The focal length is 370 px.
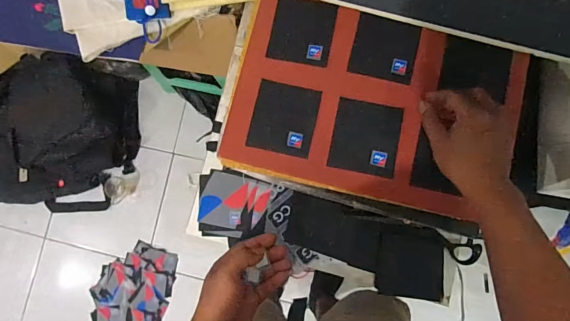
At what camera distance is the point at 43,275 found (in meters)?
1.331

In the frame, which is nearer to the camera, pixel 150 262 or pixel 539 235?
pixel 539 235

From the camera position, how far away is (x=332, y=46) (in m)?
0.521

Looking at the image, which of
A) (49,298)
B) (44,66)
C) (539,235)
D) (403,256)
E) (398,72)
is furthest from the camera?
(49,298)

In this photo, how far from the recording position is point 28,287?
1.316 metres

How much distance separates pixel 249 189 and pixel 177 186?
2.426 feet

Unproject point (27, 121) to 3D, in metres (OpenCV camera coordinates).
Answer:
(-0.904, -0.138, 1.266)

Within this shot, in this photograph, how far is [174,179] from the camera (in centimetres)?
131.7

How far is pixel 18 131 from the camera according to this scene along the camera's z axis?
4.160 ft

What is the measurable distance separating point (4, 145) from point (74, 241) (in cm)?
41.9

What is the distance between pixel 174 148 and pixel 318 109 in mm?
921

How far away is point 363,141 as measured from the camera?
0.513 meters

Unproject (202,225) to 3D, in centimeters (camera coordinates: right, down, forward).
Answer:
(-14.7, 11.4, 65.3)

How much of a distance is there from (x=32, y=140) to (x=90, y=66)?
33.4 cm

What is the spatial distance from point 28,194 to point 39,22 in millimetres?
727

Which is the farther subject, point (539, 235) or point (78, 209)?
point (78, 209)

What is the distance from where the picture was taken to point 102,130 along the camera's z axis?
130.1cm

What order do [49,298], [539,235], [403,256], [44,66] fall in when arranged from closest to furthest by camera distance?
[539,235], [403,256], [44,66], [49,298]

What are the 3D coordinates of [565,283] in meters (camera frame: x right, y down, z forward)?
(0.260, 0.113, 0.351)

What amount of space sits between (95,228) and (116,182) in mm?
183

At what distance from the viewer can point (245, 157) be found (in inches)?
20.28

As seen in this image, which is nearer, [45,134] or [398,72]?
[398,72]

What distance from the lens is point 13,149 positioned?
1283 mm
